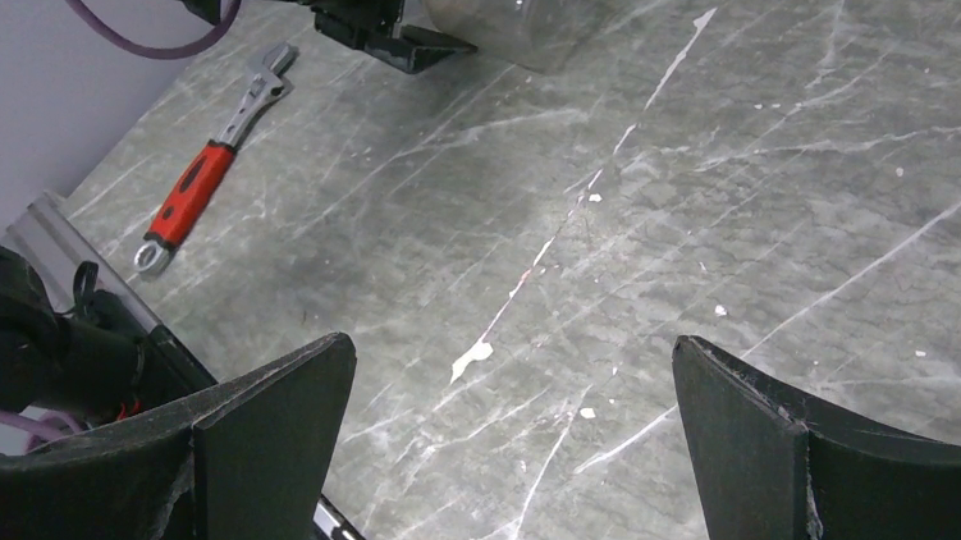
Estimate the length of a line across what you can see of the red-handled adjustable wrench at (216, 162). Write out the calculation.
Real size ~ 25.1 cm
Edge pixels: (149, 274), (288, 44)
Size in pixels = sqrt((288 - 149)**2 + (274 - 44)**2) = 269 px
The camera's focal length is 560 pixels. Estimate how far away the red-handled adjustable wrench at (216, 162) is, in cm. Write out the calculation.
Distance = focal length * real size / size in pixels = 560 * 25.1 / 269 = 52.3 cm
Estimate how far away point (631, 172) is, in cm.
37.1
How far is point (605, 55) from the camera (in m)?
0.421
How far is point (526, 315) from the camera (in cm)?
35.2
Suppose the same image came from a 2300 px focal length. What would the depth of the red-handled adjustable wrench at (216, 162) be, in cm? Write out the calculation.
Distance = focal length * real size / size in pixels = 2300 * 25.1 / 269 = 214.6 cm
